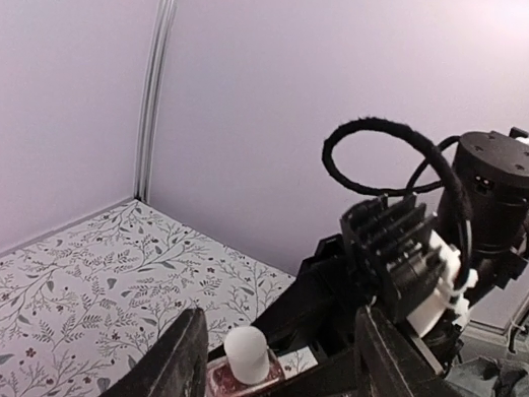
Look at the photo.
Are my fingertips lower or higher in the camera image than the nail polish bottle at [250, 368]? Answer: Higher.
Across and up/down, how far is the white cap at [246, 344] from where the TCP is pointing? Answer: Left: 15 millimeters, down: 43 millimeters.
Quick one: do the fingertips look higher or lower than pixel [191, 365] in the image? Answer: Higher.
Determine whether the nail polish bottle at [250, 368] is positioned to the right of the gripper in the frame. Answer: No.
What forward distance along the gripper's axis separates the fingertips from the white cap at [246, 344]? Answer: Around 20 millimeters.
